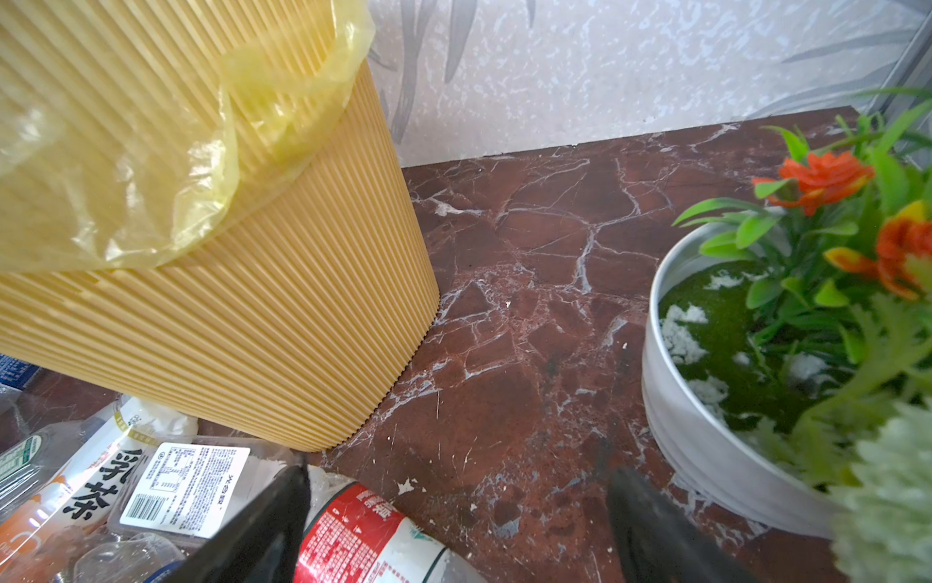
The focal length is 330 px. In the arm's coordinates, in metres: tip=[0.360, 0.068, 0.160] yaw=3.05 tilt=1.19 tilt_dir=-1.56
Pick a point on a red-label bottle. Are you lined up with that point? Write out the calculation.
Red-label bottle: pixel (363, 536)
Going straight down, the gripper lands at: (512, 540)
Offset right in the picture: about -0.070 m
Offset up in the picture: about -0.001 m
Picture right, in the arm's axes = (cos(yaw), sin(yaw)) = (cos(3.05), sin(3.05)) = (-0.996, 0.091)
Picture up, in the arm's axes = (-sin(yaw), cos(yaw)) = (-0.091, -0.996)
Move = offset right * picture right + offset up * picture up = -0.070 * (-0.996, 0.091) + (-0.001) * (-0.091, -0.996) = (0.070, -0.005) m
Target = tip + move = (0.360, 0.068) + (0.070, -0.005) = (0.430, 0.063) m
Distance to move = sqrt(0.070^2 + (-0.005)^2) = 0.070 m
Lined up (within 0.02 m)? 0.070 >= 0.02, so no
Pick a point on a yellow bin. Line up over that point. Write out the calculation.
Yellow bin: pixel (252, 327)
Going straight down, the gripper lands at: (512, 540)
Offset right in the picture: about -0.105 m
Offset up in the picture: about 0.074 m
Picture right, in the arm's axes = (cos(yaw), sin(yaw)) = (cos(3.05), sin(3.05)) = (-0.996, 0.091)
Picture up, in the arm's axes = (-sin(yaw), cos(yaw)) = (-0.091, -0.996)
Move = offset right * picture right + offset up * picture up = -0.105 * (-0.996, 0.091) + 0.074 * (-0.091, -0.996) = (0.098, -0.083) m
Target = tip + move = (0.360, 0.068) + (0.098, -0.083) = (0.458, -0.015) m
Distance to move = sqrt(0.098^2 + (-0.083)^2) = 0.128 m
Lined up before the move (within 0.02 m)? 0.128 >= 0.02, so no
